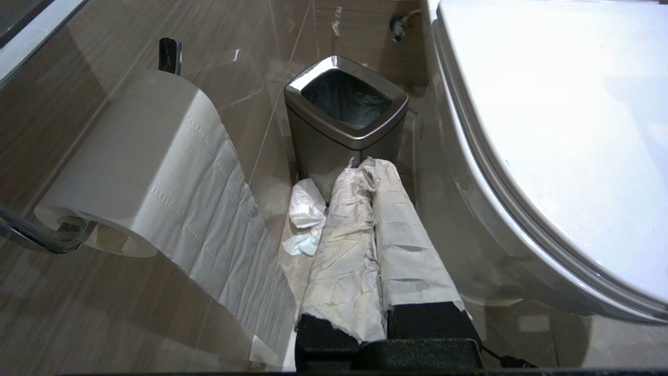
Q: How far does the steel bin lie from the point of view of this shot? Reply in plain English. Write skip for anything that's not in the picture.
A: 30.8 in.
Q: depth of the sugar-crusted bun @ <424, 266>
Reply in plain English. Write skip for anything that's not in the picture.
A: skip
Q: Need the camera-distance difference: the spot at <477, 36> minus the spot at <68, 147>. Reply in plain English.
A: It's 11.0 in deeper.
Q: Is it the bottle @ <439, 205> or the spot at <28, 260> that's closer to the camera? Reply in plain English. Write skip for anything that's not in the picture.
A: skip
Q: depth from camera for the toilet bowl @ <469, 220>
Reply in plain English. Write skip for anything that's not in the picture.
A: The camera is 18.3 in from the toilet bowl @ <469, 220>.
